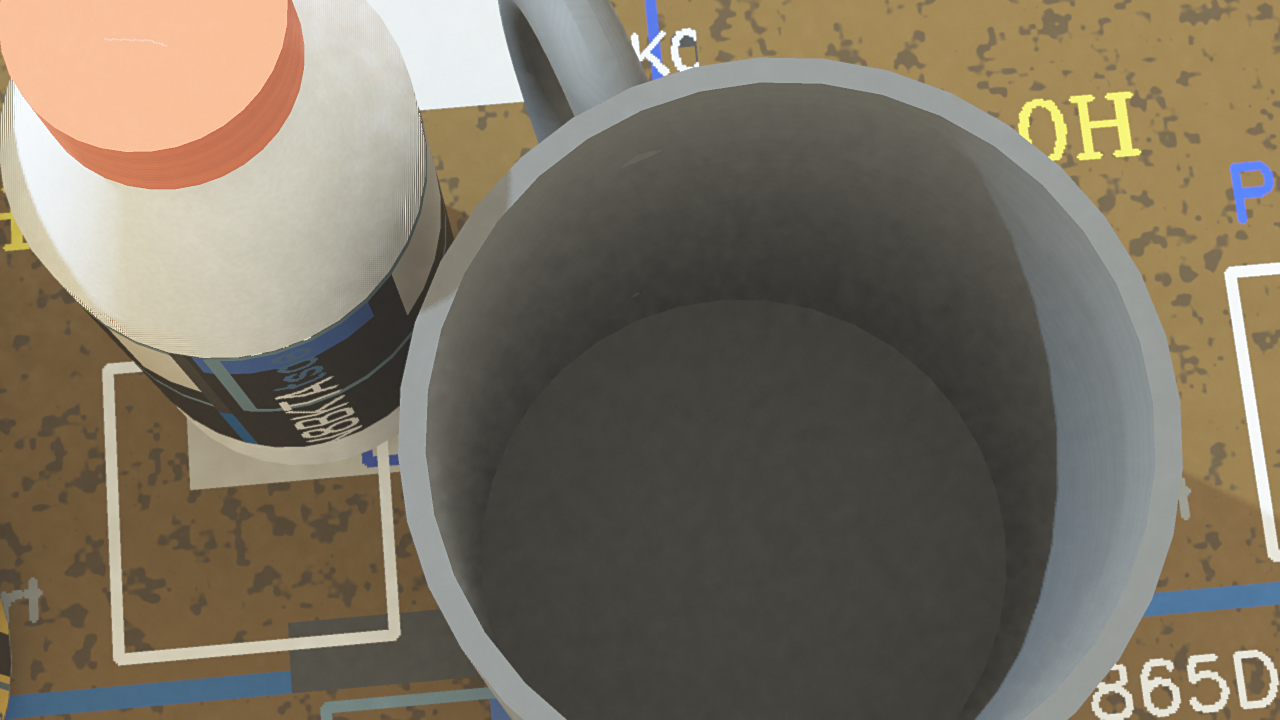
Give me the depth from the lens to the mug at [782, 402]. 34.8 centimetres
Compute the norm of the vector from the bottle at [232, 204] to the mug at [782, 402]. 12.1 centimetres
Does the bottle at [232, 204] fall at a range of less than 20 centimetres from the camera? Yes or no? No
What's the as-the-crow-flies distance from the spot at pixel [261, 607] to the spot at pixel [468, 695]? 3.4 centimetres
